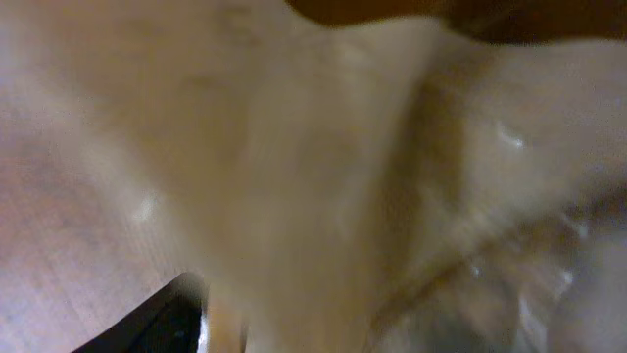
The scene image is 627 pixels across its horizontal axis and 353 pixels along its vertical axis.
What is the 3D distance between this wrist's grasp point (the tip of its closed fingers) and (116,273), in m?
0.062

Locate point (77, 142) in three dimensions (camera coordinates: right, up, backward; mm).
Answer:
(-65, 10, -87)

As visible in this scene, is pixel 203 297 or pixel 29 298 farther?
pixel 29 298

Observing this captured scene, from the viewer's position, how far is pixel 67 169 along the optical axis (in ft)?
0.292

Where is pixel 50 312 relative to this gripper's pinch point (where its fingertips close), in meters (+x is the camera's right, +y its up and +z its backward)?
(-0.087, -0.011, -0.009)

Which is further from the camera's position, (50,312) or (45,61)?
(50,312)

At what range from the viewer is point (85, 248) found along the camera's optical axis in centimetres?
9.7

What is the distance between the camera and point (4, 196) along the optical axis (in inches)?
3.61

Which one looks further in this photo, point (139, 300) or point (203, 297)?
point (139, 300)

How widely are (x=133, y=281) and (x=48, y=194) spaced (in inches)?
1.40

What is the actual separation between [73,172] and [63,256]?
29 mm

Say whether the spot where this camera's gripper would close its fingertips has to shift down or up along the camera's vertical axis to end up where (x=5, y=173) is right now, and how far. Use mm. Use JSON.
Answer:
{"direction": "up", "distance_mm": 35}

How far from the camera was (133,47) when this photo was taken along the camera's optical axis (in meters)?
0.079

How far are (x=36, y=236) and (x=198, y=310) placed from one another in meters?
0.062

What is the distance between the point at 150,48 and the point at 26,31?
0.030m

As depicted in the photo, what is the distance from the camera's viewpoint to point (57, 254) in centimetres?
9.7

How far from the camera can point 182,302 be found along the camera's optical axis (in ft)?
0.243

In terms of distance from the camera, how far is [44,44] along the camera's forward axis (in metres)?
0.079

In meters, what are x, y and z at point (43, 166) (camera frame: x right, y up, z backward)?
(-0.077, 0.003, -0.089)

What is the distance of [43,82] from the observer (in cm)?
8.2

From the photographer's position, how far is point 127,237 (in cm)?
9.6

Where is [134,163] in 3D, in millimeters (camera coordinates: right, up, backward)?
(-52, 4, -91)
